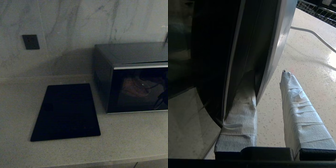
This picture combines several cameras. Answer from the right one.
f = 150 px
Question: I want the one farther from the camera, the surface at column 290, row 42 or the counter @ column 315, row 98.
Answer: surface at column 290, row 42

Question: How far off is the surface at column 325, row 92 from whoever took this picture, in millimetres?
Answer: 365

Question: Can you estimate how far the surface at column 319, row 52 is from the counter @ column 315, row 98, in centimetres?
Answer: 18.2

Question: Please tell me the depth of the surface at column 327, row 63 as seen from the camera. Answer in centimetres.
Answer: 43.6

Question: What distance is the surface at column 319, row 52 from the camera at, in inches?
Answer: 18.1

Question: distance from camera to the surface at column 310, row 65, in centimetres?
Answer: 41.3

